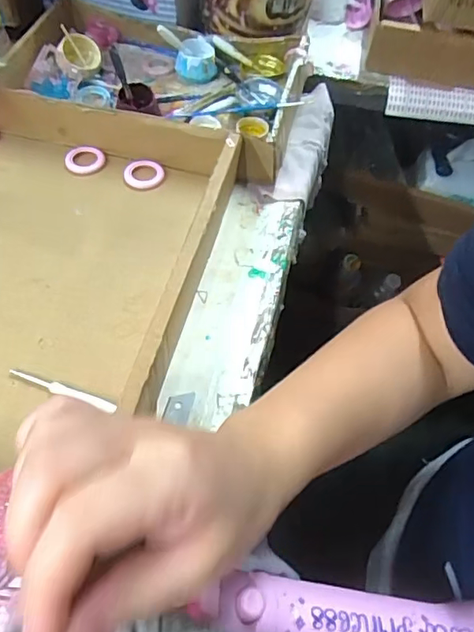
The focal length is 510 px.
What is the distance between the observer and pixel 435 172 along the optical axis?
0.801 metres

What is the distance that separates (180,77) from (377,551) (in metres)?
0.507

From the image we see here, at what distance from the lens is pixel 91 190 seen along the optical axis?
1.519 feet

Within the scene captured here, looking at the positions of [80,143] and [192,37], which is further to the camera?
[192,37]

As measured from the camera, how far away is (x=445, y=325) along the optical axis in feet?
1.035

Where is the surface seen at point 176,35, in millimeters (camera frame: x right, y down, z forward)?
(-68, -310, 547)

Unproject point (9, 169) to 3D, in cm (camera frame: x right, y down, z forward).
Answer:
(-21.4, -13.9, 46.9)

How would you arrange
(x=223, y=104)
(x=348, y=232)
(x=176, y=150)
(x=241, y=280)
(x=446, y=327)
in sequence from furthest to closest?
(x=348, y=232) > (x=223, y=104) > (x=176, y=150) > (x=241, y=280) > (x=446, y=327)

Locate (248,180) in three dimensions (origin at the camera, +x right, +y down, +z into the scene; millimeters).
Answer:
(11, -133, 490)

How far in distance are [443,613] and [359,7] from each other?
671 mm

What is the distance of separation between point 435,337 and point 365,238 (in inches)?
23.99

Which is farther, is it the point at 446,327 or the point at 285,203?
the point at 285,203

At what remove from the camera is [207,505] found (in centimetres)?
18.4

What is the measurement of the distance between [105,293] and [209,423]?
0.440ft

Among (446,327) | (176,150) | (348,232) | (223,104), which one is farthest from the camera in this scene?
(348,232)

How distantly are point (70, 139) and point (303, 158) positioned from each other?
23.1 centimetres

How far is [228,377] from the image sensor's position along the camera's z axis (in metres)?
0.378

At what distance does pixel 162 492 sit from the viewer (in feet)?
0.560

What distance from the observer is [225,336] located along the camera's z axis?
1.302 ft

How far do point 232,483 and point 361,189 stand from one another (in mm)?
712

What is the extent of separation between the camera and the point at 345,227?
3.008ft

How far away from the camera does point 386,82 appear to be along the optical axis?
59.6cm

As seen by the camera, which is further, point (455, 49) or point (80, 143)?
point (455, 49)
